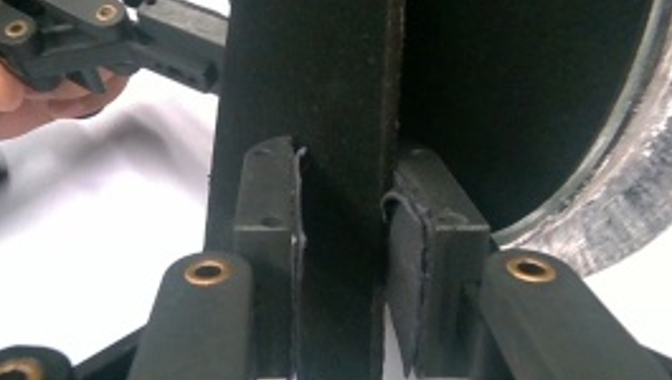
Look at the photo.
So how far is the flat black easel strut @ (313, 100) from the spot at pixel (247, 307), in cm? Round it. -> Approximately 4 centimeters.
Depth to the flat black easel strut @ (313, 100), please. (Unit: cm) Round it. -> Approximately 9 centimeters.
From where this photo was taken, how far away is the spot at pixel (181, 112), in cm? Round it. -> Approximately 25 centimeters.
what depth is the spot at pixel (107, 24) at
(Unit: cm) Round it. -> Approximately 13 centimeters.
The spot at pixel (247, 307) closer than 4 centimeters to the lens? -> No.
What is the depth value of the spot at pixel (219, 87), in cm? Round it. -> Approximately 13 centimeters.
